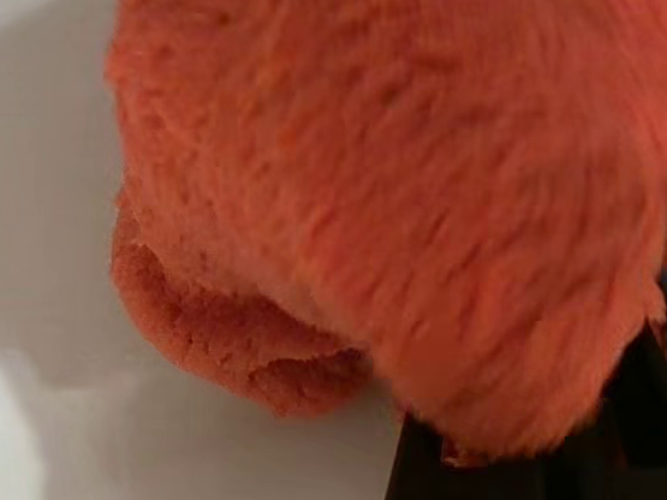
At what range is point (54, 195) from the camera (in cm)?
15.2

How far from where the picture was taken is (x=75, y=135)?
0.494 feet

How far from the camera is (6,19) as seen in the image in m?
0.15

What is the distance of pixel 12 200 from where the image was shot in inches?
6.01

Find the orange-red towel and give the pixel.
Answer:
[426, 146]

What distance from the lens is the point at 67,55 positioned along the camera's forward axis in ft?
0.49

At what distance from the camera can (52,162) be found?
0.497ft
